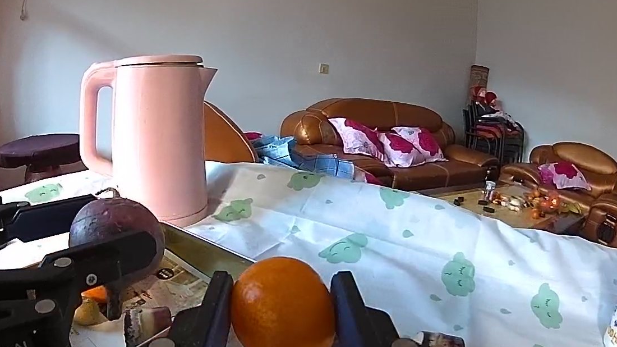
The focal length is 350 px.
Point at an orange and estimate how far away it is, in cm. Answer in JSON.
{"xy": [282, 313], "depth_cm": 10.2}
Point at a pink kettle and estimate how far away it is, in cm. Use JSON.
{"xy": [155, 168], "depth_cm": 42.8}
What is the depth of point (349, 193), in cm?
47.9
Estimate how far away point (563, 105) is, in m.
2.934
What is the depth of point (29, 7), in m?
1.710
